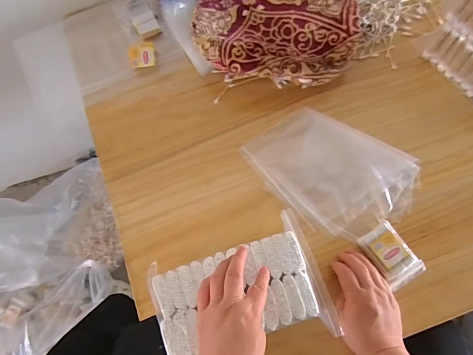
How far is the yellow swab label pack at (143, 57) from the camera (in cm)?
64.7
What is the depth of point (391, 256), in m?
0.503
